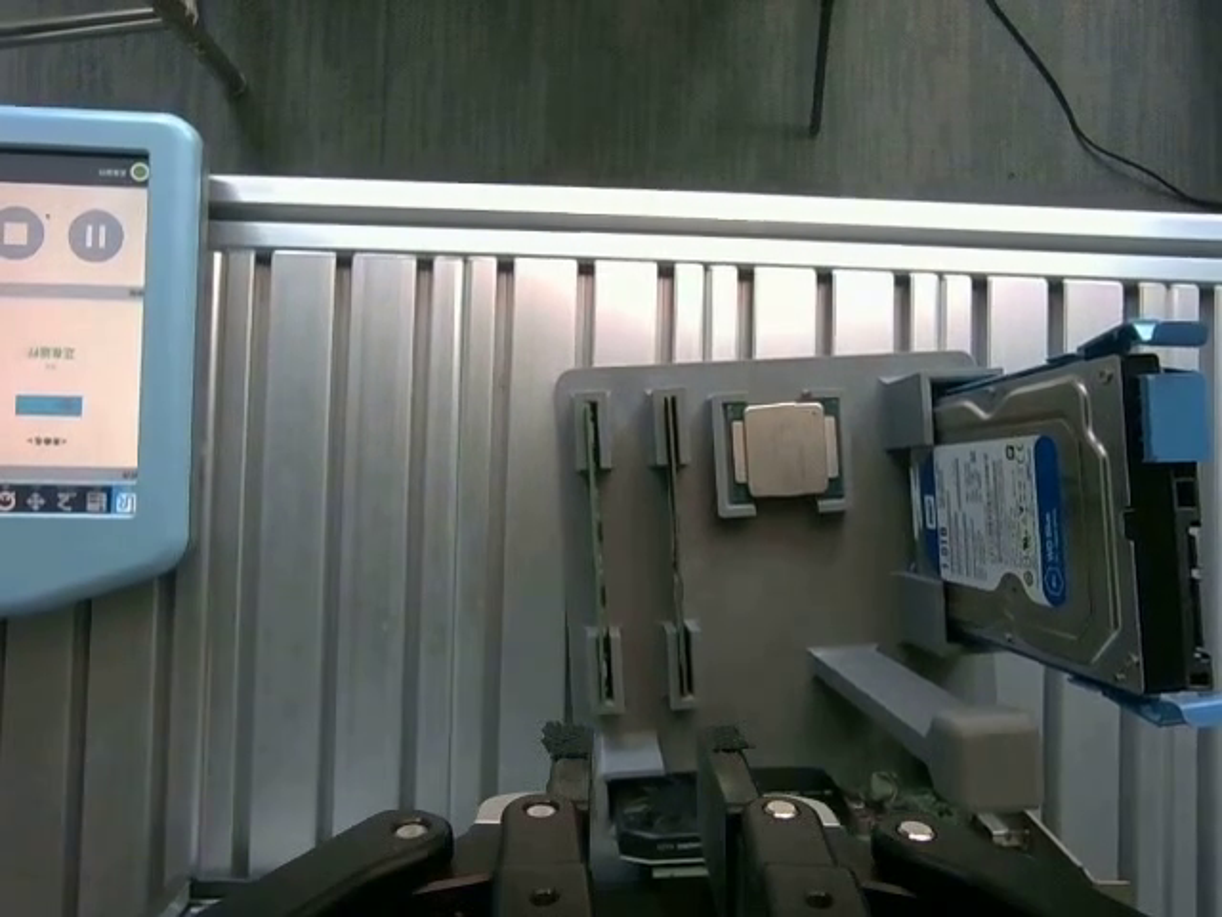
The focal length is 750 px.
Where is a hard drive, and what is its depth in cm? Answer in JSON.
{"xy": [1032, 526], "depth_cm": 26.4}
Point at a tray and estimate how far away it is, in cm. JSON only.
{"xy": [860, 633], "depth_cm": 36.4}
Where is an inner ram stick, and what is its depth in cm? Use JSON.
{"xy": [673, 554], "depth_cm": 35.6}
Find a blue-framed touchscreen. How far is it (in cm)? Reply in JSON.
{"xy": [77, 344], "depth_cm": 33.5}
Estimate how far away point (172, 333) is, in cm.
33.6
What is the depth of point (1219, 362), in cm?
38.4
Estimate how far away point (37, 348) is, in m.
0.334
